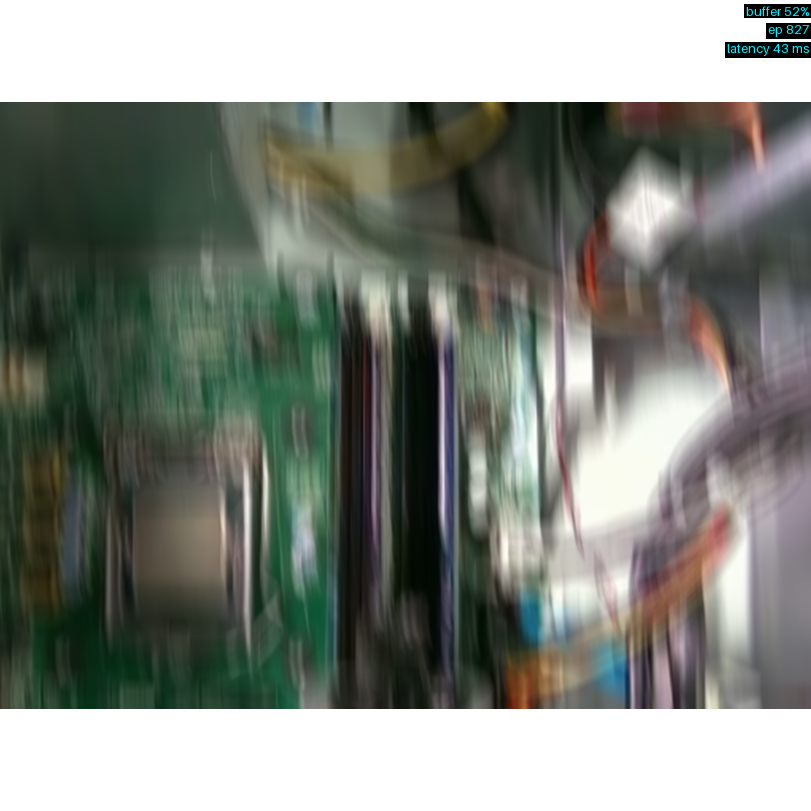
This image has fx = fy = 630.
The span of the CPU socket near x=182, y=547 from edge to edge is 5 cm.
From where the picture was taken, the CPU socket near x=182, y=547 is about 20 cm away.
